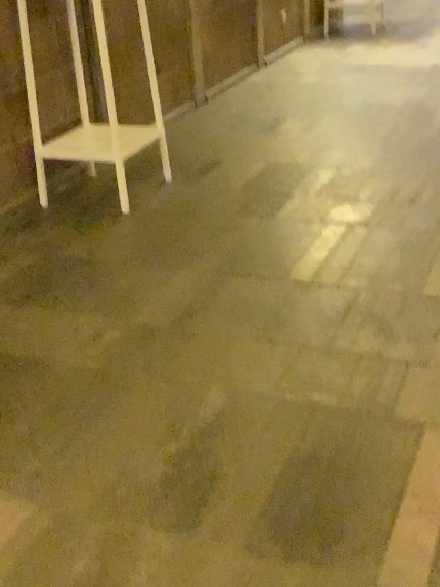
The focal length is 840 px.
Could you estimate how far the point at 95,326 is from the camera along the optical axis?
2936mm

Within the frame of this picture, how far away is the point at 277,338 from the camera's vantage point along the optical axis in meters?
2.78

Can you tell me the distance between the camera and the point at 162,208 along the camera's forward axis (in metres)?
3.99

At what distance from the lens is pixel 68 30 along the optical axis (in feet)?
13.7

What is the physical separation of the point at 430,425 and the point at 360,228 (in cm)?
140

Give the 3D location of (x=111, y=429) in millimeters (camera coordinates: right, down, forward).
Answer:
(-299, 374, 2345)

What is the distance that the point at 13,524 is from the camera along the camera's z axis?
2046 mm

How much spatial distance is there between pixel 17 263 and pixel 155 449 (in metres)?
1.50

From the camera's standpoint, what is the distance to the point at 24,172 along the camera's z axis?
4.05m

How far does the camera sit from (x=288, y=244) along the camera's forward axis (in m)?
3.46

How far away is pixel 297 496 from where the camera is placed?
207 cm

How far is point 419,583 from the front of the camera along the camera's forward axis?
1791mm

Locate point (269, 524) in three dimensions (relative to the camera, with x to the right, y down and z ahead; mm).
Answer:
(115, 536, 1989)

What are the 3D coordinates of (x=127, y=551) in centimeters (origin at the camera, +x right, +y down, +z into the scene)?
(-21, 58, 194)

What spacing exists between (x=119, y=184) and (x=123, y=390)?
1567mm
